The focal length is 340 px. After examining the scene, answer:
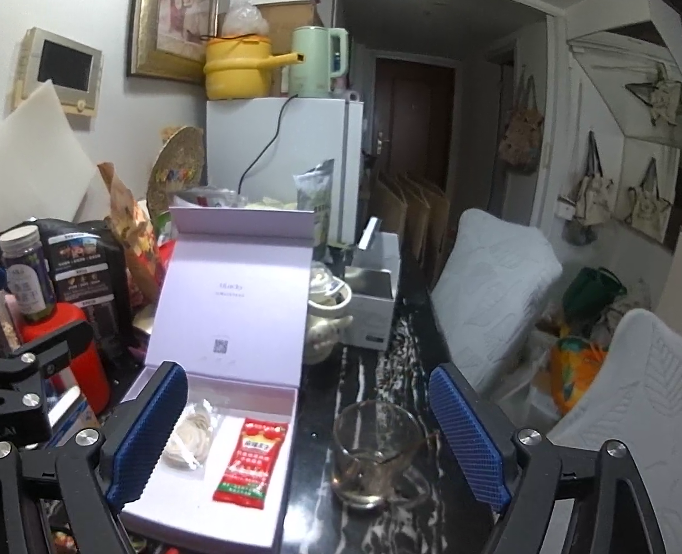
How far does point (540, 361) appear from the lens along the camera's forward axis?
4.637ft

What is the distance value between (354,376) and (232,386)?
0.204m

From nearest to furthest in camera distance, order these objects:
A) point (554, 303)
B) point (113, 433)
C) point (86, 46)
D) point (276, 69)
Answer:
1. point (113, 433)
2. point (86, 46)
3. point (276, 69)
4. point (554, 303)

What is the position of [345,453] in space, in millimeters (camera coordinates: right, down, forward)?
(7, 163, 286)

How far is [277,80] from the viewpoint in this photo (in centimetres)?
105.1

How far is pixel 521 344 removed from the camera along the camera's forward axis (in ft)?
1.998

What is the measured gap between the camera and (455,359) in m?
0.744

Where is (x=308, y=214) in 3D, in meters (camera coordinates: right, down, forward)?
(-0.046, -0.089, 0.481)

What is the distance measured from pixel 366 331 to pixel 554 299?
187.5cm

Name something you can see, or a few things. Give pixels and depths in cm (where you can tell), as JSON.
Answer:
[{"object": "clear bag", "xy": [193, 436]}, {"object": "clear glass cup", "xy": [374, 456]}, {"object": "red packet", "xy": [252, 462], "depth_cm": 35.6}, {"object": "dark brown door", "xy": [413, 112], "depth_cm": 350.6}]

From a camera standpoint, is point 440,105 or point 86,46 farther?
point 440,105

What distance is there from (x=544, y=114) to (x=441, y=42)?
157.7cm

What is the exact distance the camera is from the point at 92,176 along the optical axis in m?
0.549

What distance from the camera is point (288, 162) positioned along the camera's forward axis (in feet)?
3.373

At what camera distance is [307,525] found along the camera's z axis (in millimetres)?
299

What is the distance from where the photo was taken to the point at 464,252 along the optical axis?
0.891m

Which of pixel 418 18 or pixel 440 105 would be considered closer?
pixel 418 18

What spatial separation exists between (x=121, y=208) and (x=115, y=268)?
9.2 cm
